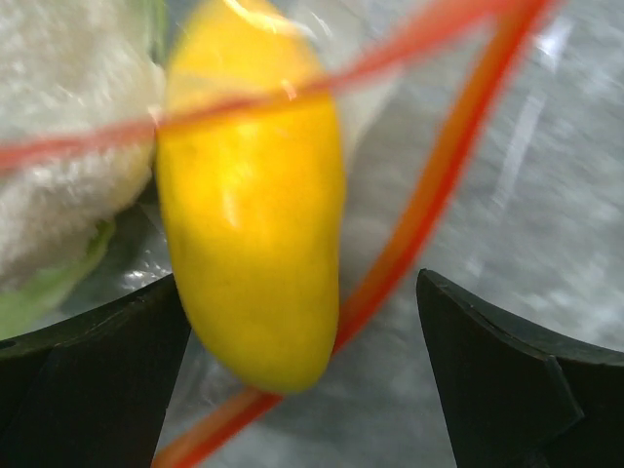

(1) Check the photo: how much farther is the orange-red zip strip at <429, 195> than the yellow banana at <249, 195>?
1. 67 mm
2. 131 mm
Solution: 1
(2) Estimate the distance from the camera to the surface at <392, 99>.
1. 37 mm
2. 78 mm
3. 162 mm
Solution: 3
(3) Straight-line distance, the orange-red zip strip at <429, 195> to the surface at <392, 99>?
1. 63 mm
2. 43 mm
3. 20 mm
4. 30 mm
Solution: 2
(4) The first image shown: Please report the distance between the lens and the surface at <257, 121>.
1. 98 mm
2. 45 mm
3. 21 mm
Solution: 1
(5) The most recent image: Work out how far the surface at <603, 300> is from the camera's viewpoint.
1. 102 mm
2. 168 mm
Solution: 2
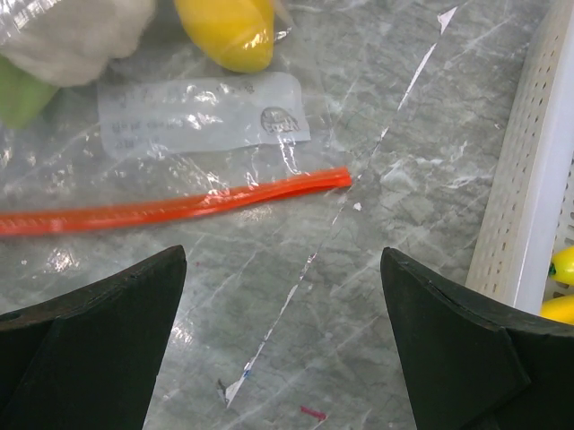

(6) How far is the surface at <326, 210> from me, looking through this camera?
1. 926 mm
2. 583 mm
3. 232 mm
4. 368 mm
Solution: 3
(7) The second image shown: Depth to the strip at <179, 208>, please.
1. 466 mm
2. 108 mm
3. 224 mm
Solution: 3
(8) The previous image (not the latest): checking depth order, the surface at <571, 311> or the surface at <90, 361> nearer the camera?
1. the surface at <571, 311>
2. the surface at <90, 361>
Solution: 2
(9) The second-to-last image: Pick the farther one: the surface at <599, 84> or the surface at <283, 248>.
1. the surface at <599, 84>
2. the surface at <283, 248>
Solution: 1
